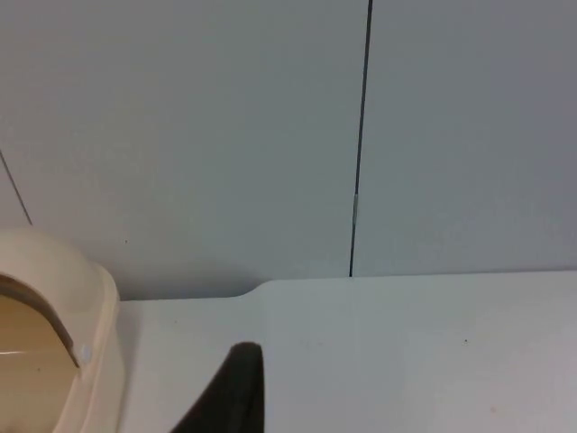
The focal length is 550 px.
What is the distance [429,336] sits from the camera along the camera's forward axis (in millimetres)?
692

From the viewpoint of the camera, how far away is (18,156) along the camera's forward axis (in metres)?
0.620

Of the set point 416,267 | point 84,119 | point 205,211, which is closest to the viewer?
point 84,119

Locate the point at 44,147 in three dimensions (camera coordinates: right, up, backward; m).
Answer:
(-0.268, 0.094, -0.612)

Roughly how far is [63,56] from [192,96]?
0.127 m

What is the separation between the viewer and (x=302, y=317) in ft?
2.370

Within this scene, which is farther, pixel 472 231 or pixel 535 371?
pixel 472 231

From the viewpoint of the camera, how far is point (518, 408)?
24.11 inches

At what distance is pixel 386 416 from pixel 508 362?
6.65 inches

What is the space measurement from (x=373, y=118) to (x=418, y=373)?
30.1cm

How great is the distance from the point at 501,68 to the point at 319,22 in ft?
0.634

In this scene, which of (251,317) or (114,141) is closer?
(114,141)

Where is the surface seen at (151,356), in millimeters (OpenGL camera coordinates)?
(-168, -154, -680)

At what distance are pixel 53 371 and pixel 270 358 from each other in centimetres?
25.4

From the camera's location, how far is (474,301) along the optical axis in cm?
73.7

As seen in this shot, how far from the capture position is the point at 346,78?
564 mm

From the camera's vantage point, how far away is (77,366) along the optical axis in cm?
49.4

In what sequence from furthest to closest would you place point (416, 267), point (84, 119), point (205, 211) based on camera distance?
point (416, 267), point (205, 211), point (84, 119)

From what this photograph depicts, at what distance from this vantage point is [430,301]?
2.424ft

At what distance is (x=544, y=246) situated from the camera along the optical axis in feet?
2.450

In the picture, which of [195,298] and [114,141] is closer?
[114,141]

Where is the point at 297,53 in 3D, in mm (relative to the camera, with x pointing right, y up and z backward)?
(10, 176, -544)

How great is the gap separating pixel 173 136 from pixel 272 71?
0.440 feet
